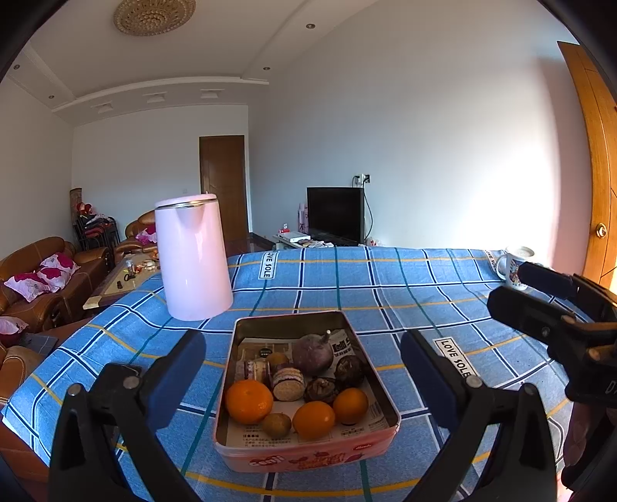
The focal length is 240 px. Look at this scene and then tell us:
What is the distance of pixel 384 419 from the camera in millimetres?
179

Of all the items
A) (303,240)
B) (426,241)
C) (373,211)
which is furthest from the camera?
(303,240)

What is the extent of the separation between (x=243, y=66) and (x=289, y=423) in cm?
377.4

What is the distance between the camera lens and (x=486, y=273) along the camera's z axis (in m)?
0.486

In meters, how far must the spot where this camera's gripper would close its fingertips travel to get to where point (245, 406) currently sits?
0.118

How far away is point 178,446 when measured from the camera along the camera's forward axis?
0.503 ft

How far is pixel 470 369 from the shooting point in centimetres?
23.0

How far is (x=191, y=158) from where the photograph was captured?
3.613 metres

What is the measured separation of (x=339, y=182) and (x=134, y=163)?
11.575 feet

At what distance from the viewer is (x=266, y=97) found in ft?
10.097

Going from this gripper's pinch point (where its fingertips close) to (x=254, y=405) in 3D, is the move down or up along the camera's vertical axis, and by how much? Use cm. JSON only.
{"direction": "down", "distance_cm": 9.3}

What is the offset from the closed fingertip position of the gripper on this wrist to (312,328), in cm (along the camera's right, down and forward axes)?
(1.6, 5.6, 19.8)

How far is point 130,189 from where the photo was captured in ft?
10.293

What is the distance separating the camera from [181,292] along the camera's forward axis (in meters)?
0.370

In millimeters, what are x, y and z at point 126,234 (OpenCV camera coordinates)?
(-2806, -483, 2998)

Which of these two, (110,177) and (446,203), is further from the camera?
(110,177)

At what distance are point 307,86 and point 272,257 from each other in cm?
257.3

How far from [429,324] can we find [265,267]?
0.366 metres

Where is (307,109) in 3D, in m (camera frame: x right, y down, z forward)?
(0.065, -1.755, 2.264)

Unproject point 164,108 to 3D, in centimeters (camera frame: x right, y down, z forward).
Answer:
(-247.8, -280.4, 301.1)

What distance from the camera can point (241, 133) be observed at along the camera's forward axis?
13.003ft

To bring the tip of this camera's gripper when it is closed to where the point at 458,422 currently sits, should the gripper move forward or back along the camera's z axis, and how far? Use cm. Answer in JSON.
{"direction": "back", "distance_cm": 7.9}

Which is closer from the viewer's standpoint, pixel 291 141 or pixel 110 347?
pixel 110 347

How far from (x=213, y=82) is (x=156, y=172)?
1.814 metres

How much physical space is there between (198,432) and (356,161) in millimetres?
2056

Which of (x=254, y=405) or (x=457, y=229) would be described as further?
(x=457, y=229)

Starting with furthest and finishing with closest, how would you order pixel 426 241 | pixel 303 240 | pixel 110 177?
pixel 110 177, pixel 303 240, pixel 426 241
